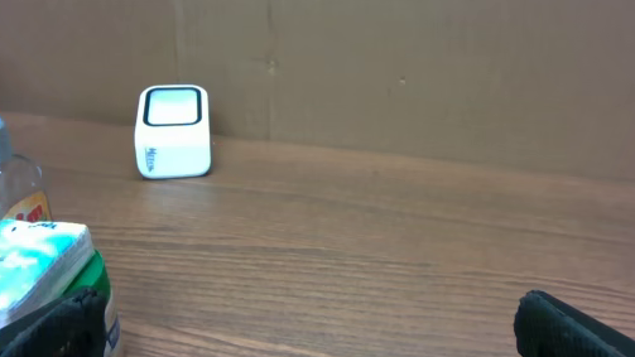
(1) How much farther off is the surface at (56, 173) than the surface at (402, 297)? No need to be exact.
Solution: Around 6 in deeper.
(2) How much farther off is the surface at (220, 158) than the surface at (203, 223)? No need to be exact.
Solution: Around 6 in deeper.
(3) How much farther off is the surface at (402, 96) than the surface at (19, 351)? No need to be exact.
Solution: Around 20 in deeper.
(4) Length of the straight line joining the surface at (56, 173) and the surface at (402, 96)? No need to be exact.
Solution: My estimate is 19 in.
